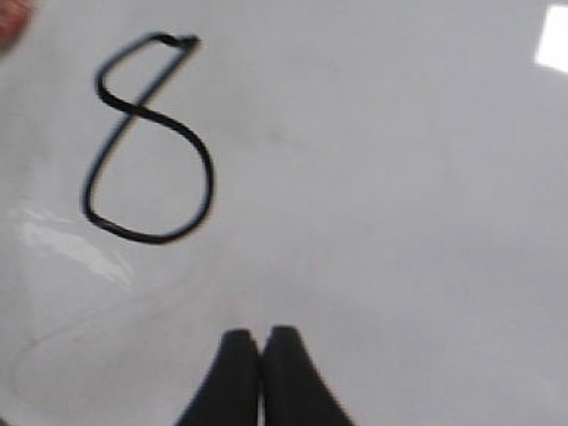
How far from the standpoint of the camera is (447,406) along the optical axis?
214mm

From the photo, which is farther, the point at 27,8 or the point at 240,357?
the point at 27,8

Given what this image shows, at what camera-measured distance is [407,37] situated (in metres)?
0.247

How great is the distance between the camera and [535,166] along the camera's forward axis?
0.223 m

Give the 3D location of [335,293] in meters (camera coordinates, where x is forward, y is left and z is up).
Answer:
(0.231, -0.017, -0.026)

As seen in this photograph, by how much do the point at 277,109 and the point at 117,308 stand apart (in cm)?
9.0

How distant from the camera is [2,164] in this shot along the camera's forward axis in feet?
0.923

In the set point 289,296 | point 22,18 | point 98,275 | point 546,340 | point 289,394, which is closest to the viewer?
point 289,394

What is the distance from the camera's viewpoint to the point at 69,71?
0.285 meters

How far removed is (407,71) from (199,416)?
17.7 cm

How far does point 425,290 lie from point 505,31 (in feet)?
0.294

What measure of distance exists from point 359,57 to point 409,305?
0.087 m

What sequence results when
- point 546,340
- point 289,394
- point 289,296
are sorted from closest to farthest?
1. point 289,394
2. point 546,340
3. point 289,296

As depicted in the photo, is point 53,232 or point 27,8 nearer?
point 53,232

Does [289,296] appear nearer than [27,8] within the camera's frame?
Yes

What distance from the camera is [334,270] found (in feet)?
0.765

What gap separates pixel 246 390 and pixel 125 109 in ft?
0.635

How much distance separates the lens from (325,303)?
231 mm

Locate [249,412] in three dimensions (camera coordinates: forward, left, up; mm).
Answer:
(93, 4, -26)

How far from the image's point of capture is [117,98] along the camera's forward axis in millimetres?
274

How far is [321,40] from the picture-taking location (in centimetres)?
25.6

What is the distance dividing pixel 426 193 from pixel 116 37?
13.9cm

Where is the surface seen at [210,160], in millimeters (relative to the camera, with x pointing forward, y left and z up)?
(256, 27, 19)
